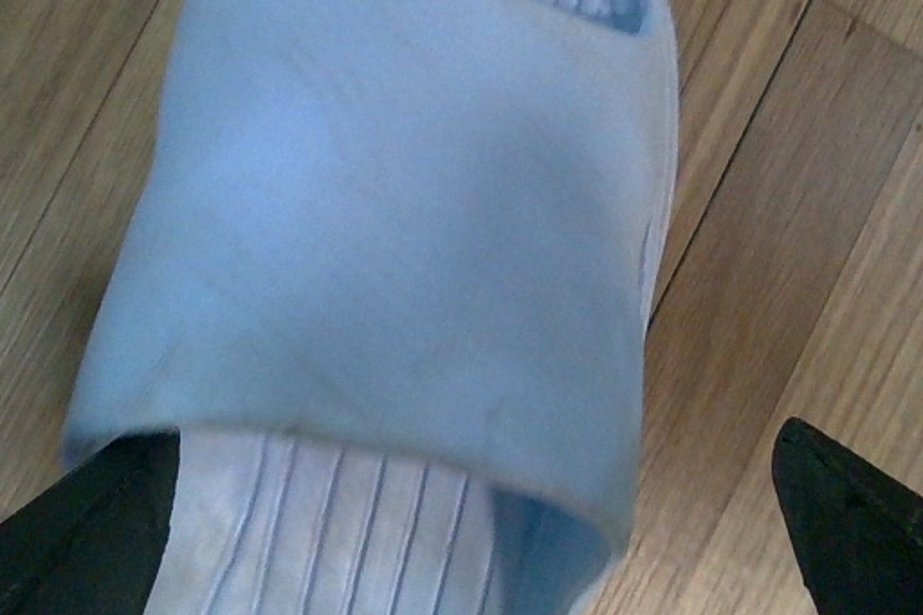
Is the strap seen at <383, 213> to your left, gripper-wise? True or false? True
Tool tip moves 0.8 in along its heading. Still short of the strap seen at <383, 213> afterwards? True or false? False
